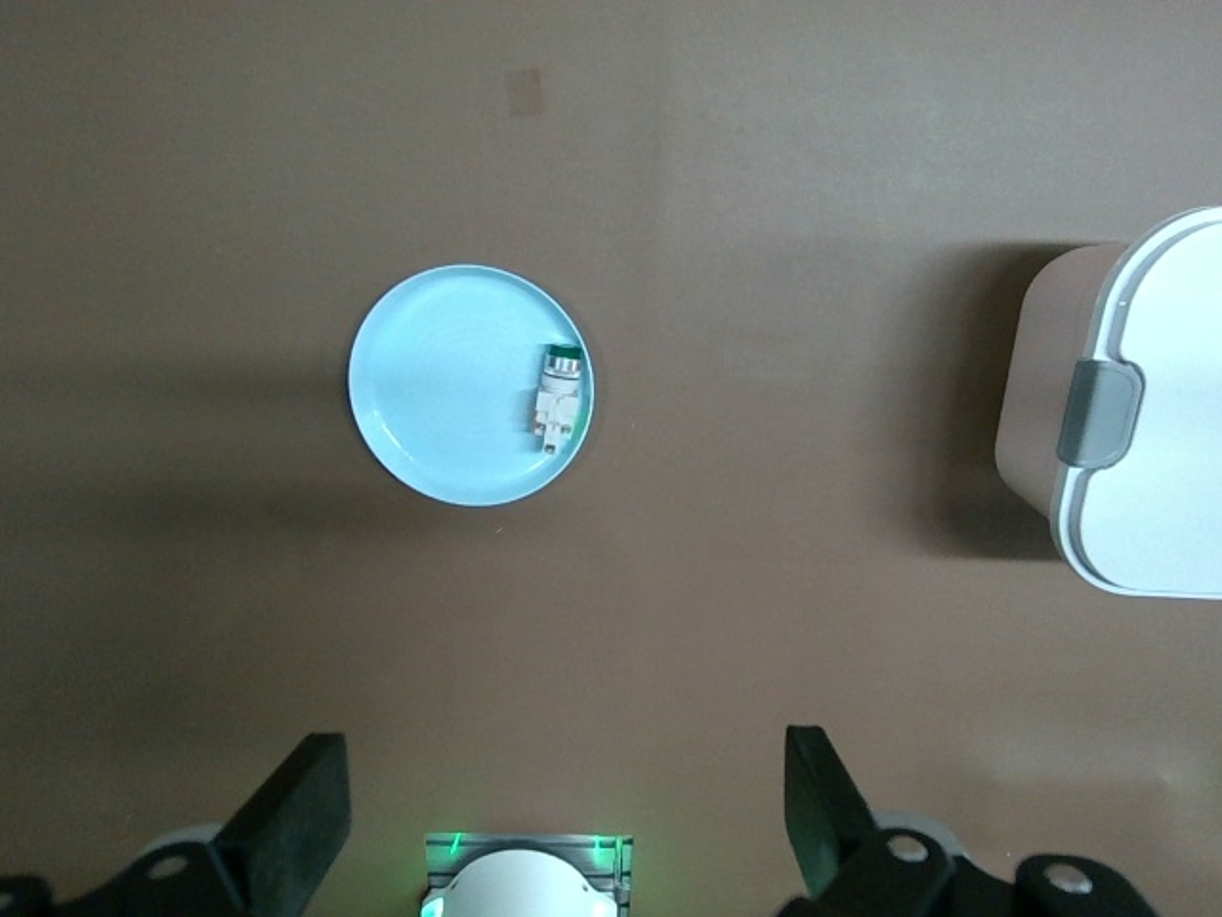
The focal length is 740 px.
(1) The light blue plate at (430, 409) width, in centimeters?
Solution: 18.5
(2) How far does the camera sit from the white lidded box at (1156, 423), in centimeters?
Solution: 43.6
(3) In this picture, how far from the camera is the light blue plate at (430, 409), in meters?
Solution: 0.577
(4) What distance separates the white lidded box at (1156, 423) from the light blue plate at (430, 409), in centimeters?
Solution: 48.7
